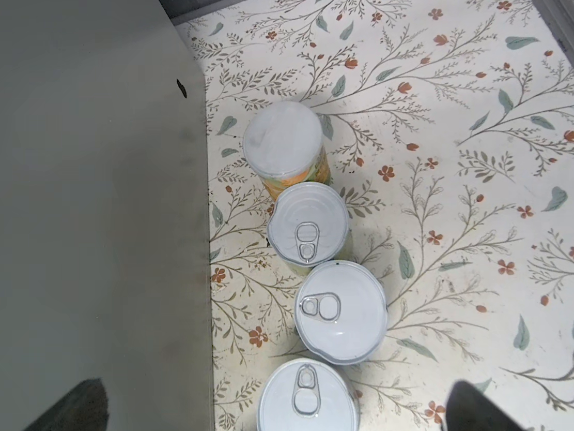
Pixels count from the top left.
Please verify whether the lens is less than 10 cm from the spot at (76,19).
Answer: No.
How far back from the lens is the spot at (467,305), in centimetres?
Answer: Approx. 31.9 cm.
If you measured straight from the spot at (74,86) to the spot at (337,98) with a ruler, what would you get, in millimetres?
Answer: Approx. 289 mm.
